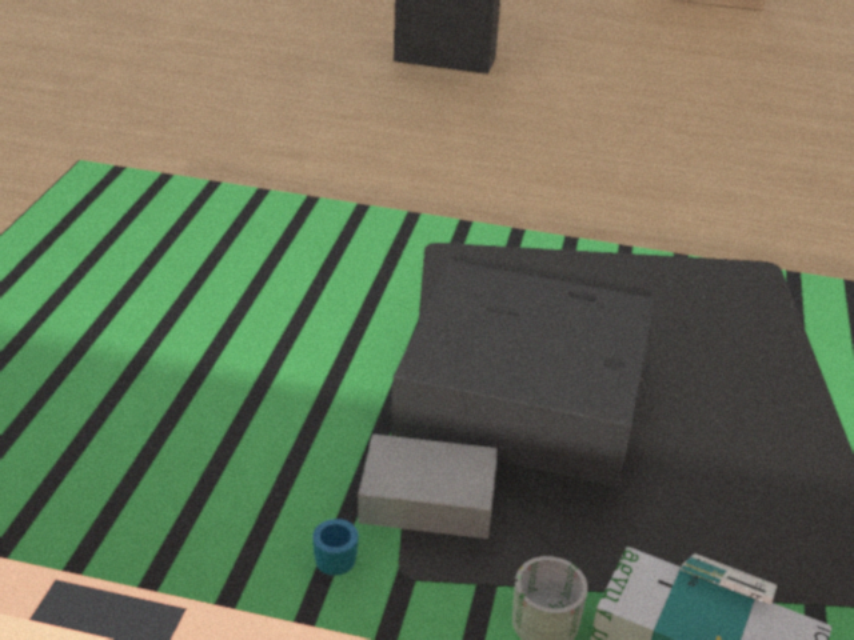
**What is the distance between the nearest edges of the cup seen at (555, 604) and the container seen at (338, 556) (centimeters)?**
11.3

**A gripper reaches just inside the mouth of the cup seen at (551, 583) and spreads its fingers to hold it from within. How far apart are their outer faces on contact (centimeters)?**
4.1

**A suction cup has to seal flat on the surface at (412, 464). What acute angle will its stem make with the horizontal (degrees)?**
90

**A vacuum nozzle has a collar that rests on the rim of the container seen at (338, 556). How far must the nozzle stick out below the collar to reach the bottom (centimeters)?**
2.1

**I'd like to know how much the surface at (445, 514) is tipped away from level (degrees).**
90

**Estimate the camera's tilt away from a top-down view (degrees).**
54

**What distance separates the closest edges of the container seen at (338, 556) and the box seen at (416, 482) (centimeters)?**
2.1

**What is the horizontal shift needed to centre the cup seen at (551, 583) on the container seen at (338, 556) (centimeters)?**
15.1

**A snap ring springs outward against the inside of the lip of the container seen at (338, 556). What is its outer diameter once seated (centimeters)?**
2.1

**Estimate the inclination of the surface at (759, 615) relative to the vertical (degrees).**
90

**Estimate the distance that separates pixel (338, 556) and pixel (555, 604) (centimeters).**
15.1

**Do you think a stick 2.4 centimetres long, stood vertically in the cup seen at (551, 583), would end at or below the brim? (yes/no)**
Yes.

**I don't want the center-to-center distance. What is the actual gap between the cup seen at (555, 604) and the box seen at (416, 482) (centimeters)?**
5.6

